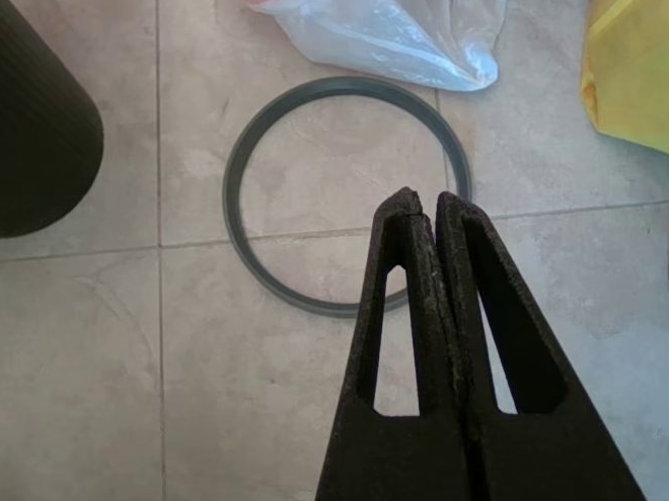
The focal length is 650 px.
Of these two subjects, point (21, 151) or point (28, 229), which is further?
point (28, 229)

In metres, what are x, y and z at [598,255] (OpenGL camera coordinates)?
(0.270, -0.005, -0.646)

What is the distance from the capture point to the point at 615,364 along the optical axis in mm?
625

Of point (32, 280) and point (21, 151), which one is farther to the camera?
point (32, 280)

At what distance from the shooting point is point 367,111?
0.70 metres

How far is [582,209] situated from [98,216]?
0.51 meters

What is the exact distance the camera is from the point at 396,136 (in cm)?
69.0

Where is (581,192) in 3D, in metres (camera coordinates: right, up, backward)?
(0.258, 0.061, -0.660)

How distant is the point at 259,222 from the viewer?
0.69 metres

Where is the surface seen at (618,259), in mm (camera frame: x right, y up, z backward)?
(291, -9, -644)

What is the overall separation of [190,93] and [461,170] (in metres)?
0.31

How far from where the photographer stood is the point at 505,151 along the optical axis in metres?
0.68

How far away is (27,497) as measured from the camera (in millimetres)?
651

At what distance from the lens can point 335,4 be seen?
1.972ft

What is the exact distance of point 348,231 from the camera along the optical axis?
2.220ft

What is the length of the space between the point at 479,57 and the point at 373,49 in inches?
4.35

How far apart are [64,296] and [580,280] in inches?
20.84

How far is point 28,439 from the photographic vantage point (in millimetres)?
663

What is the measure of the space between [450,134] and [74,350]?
445 mm

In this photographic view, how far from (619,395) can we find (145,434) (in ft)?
1.53
